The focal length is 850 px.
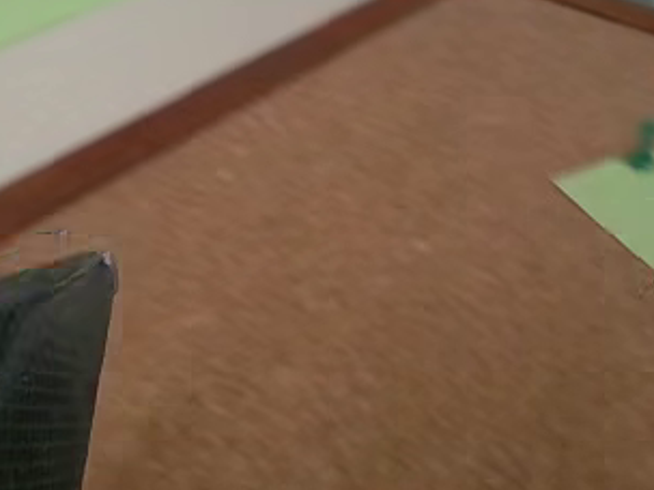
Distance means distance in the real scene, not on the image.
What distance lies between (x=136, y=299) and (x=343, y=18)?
16.0 cm

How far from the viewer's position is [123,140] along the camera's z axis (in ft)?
0.792

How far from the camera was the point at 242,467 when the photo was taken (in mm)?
160

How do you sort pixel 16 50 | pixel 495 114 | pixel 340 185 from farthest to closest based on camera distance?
pixel 16 50, pixel 495 114, pixel 340 185

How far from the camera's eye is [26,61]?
1.004 feet

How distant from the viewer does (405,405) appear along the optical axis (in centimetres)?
17.3

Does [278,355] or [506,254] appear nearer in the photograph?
[278,355]

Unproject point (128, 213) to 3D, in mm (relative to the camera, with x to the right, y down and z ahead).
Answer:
(-51, -8, 219)

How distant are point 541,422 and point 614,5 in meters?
0.218

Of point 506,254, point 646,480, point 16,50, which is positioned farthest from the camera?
point 16,50

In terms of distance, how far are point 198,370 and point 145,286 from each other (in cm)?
3.0

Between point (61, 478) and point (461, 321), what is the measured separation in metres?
0.122

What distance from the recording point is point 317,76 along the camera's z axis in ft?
0.919

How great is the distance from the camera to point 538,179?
0.237 metres

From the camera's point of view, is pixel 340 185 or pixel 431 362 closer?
pixel 431 362

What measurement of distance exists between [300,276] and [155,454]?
58 mm

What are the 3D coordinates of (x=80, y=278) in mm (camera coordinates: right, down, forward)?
(-27, 4, 91)

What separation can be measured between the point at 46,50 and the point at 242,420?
7.96 inches

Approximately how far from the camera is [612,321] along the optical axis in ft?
0.636

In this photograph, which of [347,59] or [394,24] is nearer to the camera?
[347,59]

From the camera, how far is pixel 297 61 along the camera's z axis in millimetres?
285

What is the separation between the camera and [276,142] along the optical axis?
247 mm

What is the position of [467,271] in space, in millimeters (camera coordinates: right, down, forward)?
(34, 6, 205)
